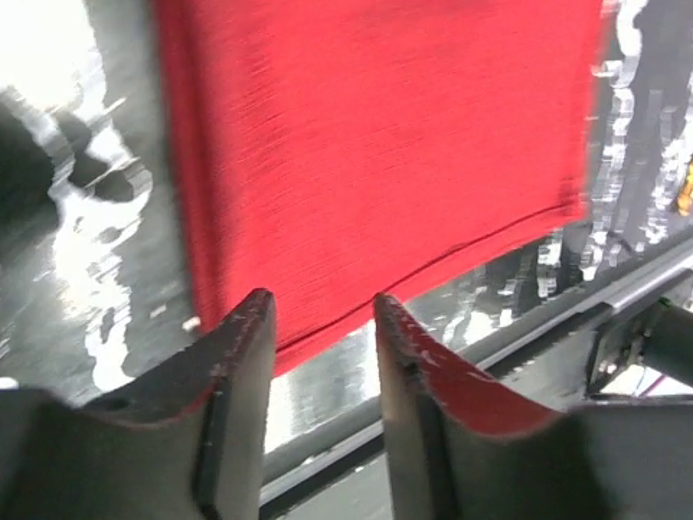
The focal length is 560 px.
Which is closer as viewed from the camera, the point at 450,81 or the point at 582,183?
the point at 450,81

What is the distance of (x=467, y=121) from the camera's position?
0.260 metres

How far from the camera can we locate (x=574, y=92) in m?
0.310

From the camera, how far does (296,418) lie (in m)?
0.264

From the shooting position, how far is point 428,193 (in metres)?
0.259

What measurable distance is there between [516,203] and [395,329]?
21.2cm

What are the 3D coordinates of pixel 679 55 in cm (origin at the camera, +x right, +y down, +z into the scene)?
(23.9, -14.7, 39.7)

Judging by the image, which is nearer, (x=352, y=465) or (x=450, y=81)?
(x=450, y=81)

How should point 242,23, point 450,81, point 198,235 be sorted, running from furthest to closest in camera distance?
point 450,81 → point 198,235 → point 242,23

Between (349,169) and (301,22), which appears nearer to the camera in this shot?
(301,22)

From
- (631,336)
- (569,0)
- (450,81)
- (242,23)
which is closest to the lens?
(242,23)

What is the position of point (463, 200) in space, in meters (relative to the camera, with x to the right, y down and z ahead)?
(0.058, -0.030, 0.279)

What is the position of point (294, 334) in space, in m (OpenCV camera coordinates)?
(-0.021, 0.031, 0.233)

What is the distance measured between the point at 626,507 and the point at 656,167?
0.470 metres

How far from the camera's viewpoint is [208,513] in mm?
77

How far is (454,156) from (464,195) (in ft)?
0.080

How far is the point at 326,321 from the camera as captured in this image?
0.241 metres

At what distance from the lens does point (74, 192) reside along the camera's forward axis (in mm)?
162

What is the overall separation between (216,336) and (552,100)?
0.255m

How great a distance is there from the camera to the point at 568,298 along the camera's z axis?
0.427 meters

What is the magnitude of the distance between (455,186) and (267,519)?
0.186m

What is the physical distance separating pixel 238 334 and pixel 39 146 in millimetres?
89

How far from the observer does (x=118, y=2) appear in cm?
15.1
